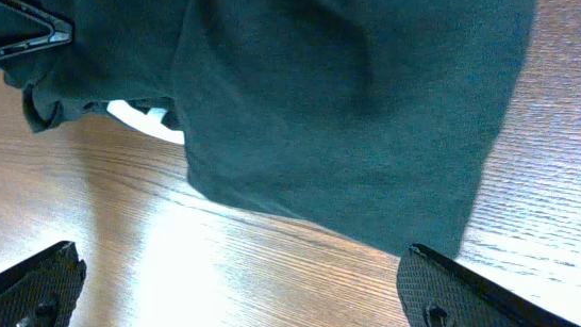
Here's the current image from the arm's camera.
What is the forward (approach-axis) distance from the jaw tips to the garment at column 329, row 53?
11.5 centimetres.

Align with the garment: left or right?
Right.

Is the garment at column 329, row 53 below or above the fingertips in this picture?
Above.

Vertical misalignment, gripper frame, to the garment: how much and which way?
Up 3.3 centimetres.

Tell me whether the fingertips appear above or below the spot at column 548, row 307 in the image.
Above.

